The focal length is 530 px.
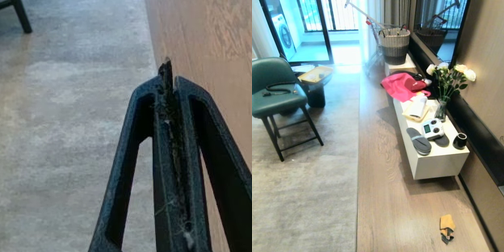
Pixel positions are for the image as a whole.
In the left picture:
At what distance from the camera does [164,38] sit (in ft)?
5.368

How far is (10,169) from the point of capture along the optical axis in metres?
1.357

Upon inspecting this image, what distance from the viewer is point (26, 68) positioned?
5.165 ft

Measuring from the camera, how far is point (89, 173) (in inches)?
52.62

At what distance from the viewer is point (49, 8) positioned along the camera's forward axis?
1743 millimetres

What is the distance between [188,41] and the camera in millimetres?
1623

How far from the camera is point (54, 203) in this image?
4.226ft

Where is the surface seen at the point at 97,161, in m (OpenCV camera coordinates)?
(-0.078, 0.091, 1.360)

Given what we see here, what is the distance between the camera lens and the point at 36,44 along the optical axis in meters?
1.637

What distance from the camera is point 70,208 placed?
1280 millimetres
